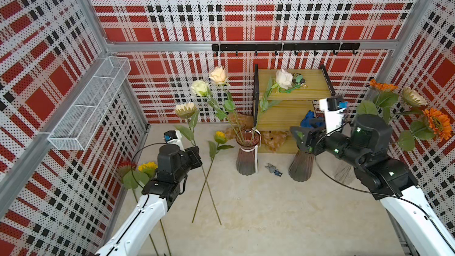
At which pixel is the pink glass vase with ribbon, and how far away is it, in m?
(248, 140), 0.939 m
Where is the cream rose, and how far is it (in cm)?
(219, 74), 78.3 cm
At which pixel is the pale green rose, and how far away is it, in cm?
(199, 87), 80.0 cm
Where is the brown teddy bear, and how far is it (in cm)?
(270, 139), 106.2 cm
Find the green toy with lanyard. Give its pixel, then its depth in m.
(298, 80), 0.902 m
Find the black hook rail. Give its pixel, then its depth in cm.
(216, 47), 90.1 cm
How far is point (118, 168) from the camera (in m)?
1.011
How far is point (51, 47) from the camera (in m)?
0.672
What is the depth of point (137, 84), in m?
1.085
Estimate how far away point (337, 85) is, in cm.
110.3
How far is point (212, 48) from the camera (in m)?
0.905
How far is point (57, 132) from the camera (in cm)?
65.0
